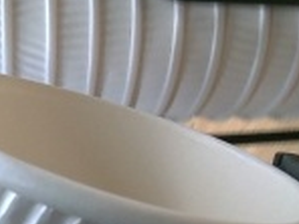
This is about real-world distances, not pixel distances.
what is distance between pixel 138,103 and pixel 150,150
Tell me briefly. Somewhere around 71 millimeters.
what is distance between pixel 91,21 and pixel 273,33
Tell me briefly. Somewhere around 70 millimeters.
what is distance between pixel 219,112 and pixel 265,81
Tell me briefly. Somewhere around 22 millimeters.
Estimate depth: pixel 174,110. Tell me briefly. I'd say 193 millimeters.
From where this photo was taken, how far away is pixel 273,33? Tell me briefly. It's roughly 182 millimeters from the lens.
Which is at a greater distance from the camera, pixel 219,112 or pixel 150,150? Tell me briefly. It's pixel 219,112.
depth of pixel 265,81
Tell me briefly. About 191 millimeters.
